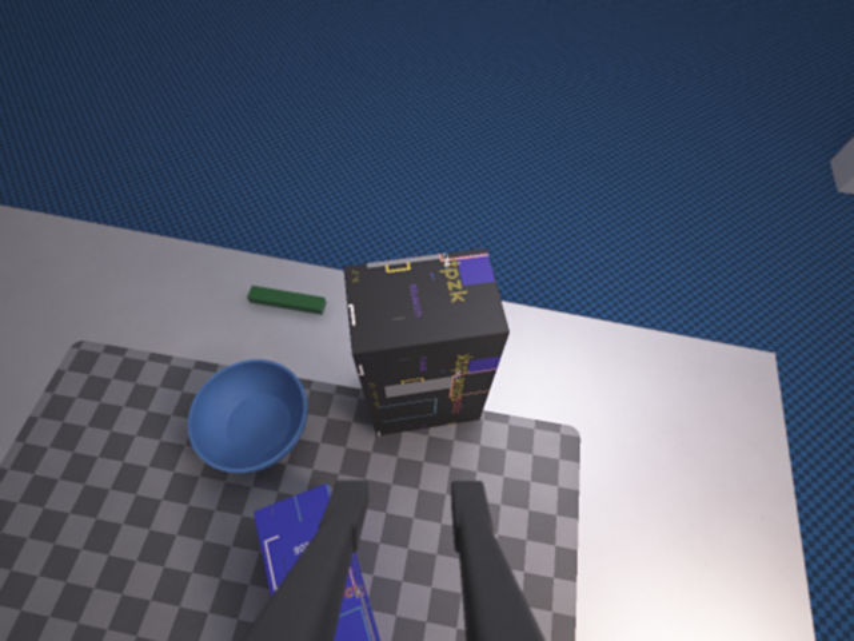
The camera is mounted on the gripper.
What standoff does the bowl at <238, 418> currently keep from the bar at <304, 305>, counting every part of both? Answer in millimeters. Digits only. 100
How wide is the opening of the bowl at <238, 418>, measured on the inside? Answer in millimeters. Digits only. 124
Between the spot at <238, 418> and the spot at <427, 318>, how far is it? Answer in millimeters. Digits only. 320
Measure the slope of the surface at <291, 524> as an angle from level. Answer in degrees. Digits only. 0
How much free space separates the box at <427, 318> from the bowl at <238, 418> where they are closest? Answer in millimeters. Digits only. 71
